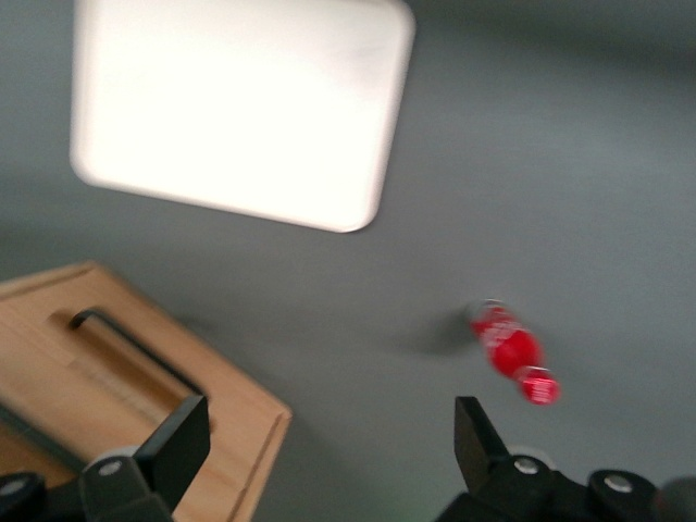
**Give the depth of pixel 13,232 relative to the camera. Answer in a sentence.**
In this image, the depth of pixel 13,232 is roughly 0.574 metres.

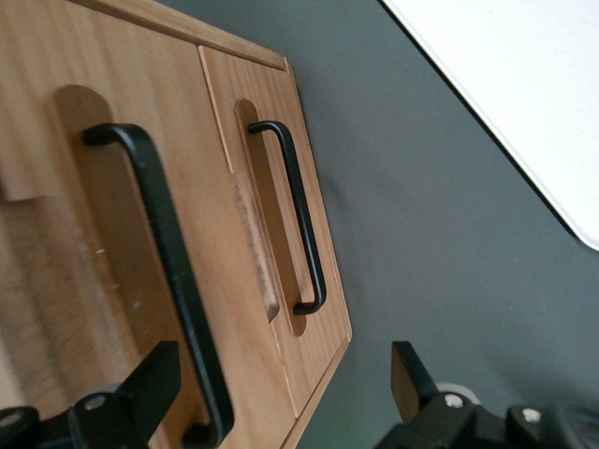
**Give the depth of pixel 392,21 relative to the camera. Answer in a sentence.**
In this image, the depth of pixel 392,21 is roughly 0.366 metres.

